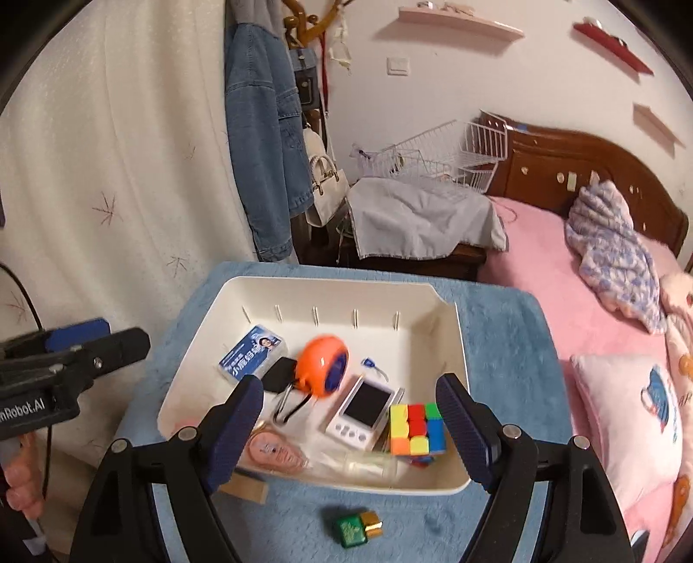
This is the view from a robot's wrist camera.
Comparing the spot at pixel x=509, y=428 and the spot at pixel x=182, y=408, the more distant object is the spot at pixel x=182, y=408.
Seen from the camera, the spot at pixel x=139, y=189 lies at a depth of 12.5 inches.
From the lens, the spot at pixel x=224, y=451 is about 2.7 inches away.
